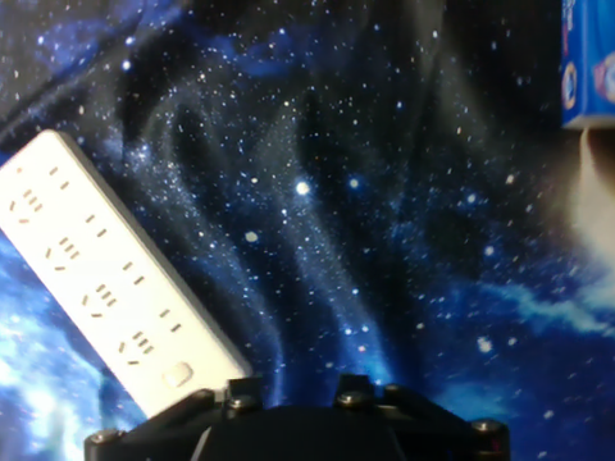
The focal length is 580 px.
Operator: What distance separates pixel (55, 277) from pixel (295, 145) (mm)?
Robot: I get 193mm.
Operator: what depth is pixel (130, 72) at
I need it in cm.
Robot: The depth is 42.3cm.
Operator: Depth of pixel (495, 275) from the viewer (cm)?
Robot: Roughly 40.7cm from the viewpoint.
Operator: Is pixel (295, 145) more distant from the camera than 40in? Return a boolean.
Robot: false
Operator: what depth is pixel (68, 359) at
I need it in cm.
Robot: 44.2cm or so.
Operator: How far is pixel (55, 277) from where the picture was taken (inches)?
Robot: The camera is 16.1in from pixel (55, 277).
